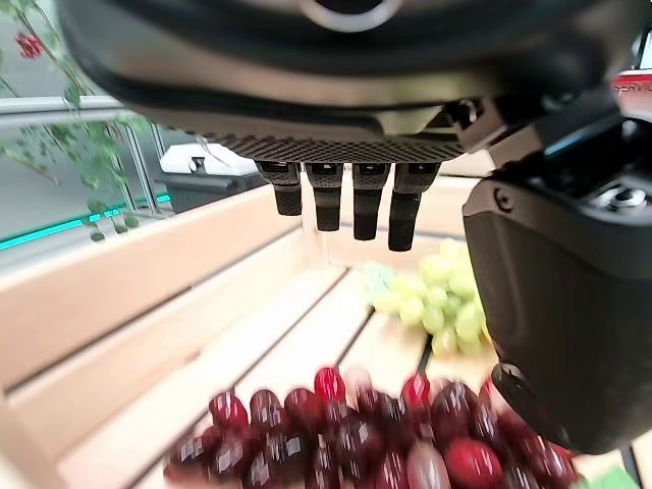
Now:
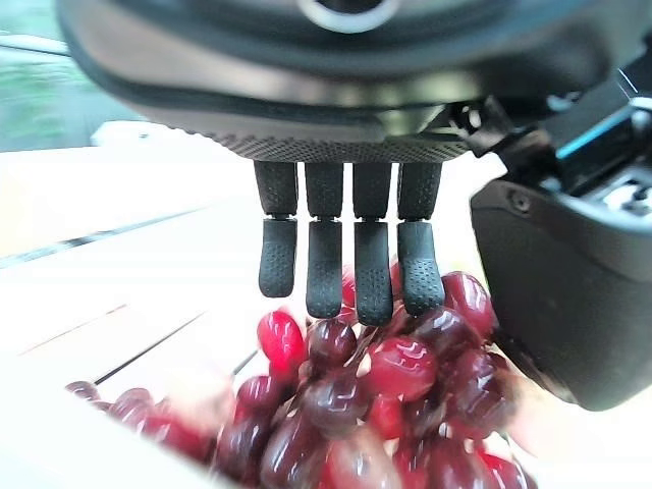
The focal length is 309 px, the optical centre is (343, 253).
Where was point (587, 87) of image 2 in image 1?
on the gripper
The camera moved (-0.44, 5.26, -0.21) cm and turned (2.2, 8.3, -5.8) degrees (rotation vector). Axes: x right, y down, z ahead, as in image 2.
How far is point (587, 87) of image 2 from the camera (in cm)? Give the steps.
Match in image 1: it moves with the camera, so can't triangulate
Depth by eye: about 5.0 cm
